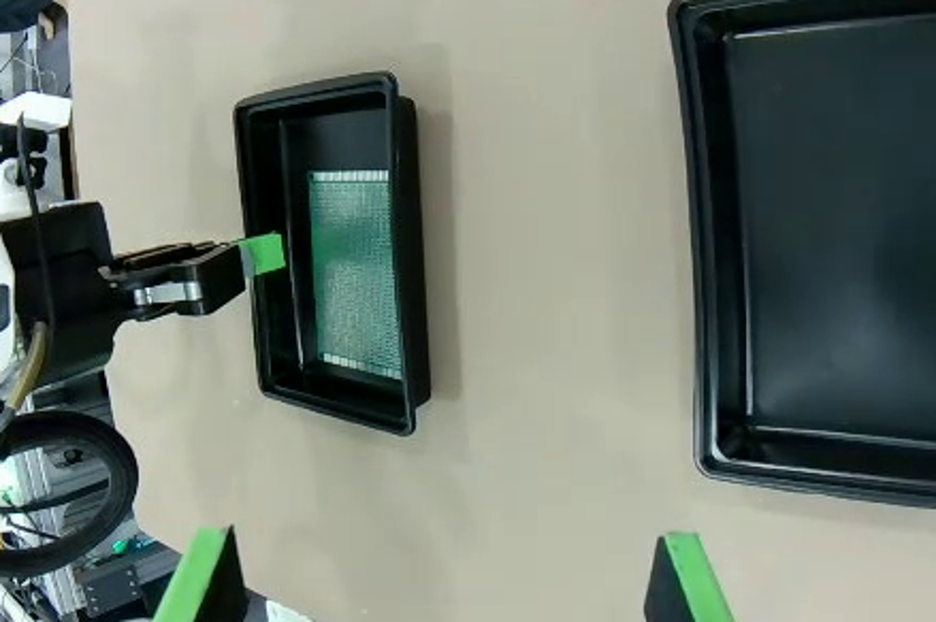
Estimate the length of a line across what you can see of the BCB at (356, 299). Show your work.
True size ≈ 11.9 cm
Edges: (349, 172), (360, 371)
Size in pixels = √((360 − 349)² + (371 − 172)²) = 199 px
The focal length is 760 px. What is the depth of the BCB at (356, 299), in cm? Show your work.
Depth = focal length × true size / size in pixels = 760 × 11.9 / 199 = 45.4 cm
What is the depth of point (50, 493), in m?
1.543
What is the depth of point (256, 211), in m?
0.461
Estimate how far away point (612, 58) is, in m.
0.314
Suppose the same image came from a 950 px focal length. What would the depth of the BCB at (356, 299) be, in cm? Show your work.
Depth = focal length × true size / size in pixels = 950 × 11.9 / 199 = 56.8 cm
